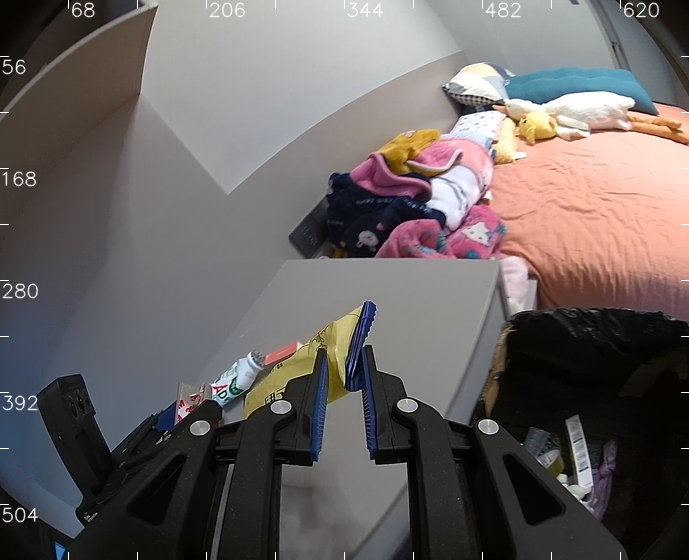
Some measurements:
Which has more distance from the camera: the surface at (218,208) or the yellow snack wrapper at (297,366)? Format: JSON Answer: {"estimate": "surface at (218,208)"}
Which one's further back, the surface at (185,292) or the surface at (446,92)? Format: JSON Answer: {"estimate": "surface at (446,92)"}
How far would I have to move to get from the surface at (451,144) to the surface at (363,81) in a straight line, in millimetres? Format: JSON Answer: {"estimate_mm": 415}
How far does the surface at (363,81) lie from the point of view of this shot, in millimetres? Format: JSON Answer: {"estimate_mm": 753}
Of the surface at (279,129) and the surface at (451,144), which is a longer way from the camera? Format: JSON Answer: {"estimate": "surface at (451,144)"}
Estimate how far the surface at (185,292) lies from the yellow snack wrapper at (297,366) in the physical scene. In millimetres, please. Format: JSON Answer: {"estimate_mm": 468}
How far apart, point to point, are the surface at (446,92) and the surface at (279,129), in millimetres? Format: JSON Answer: {"estimate_mm": 1258}
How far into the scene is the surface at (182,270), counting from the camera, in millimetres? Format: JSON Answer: {"estimate_mm": 476}
